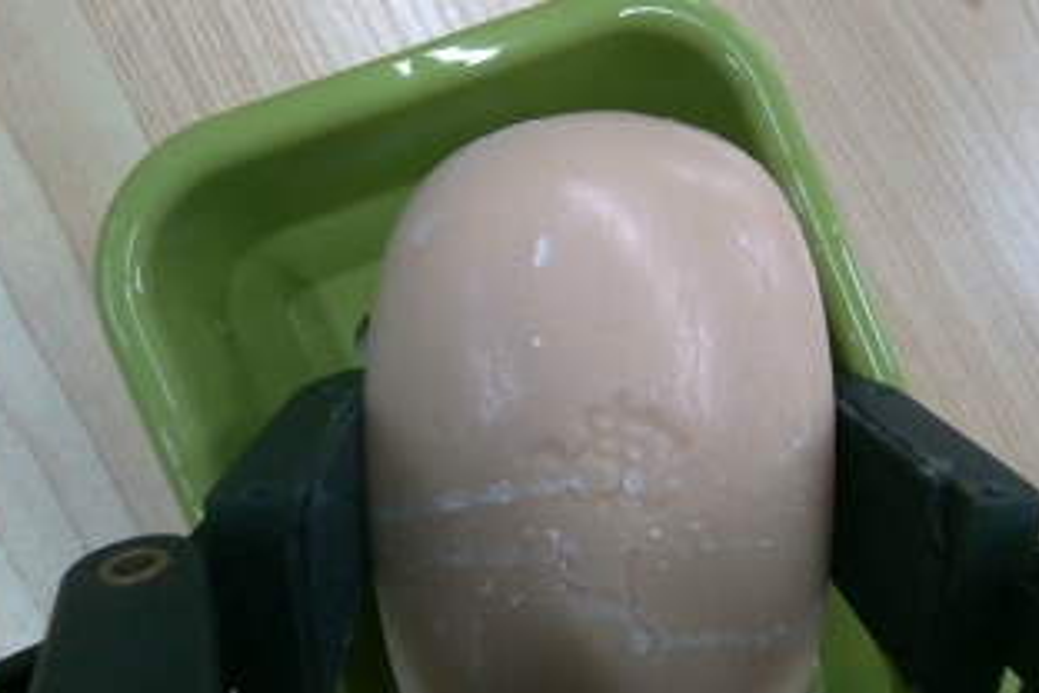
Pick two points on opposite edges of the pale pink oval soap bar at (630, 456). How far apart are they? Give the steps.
True span ≈ 5.4 cm
Edge pixels: (367, 456), (830, 456)
Span in the image = 830 - 367 = 463 px
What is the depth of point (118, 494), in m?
0.118
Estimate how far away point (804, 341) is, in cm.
8.1
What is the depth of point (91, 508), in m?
0.118
